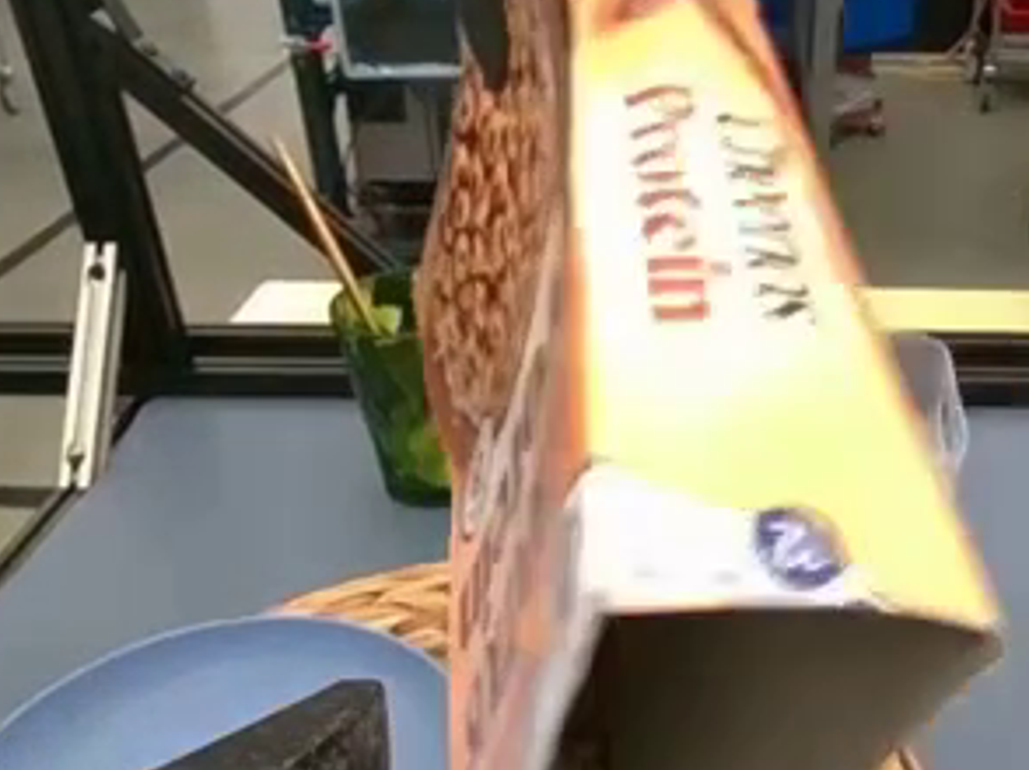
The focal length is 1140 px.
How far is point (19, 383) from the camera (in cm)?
75.5
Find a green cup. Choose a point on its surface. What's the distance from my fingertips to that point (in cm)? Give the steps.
Where the fingertips would meet: at (788, 723), depth ≈ 10.9 cm
Green cup: at (397, 411), depth ≈ 60.1 cm
Ahead = object depth − fingertip depth = 60.1 − 10.9 = 49.2 cm
Right of the fingertips ≈ -16.0 cm
Down from the fingertips ≈ -8.2 cm
Distance = √(ahead² + right² + down²) = √(49.2² + (-16.0)² + (-8.2)²) = 52.4 cm
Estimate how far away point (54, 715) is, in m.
0.443
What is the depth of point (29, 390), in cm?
75.8
